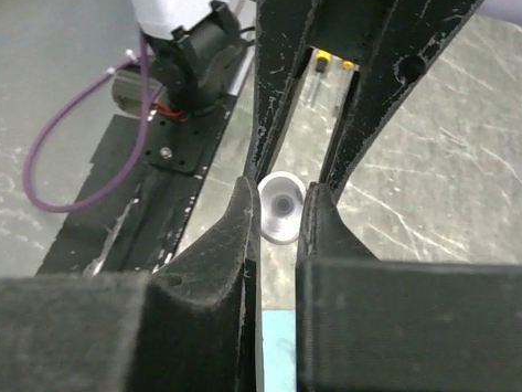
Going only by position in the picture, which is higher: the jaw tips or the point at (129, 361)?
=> The jaw tips.
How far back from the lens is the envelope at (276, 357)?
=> Approx. 54 mm.
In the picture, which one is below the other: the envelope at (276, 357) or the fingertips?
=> The envelope at (276, 357).
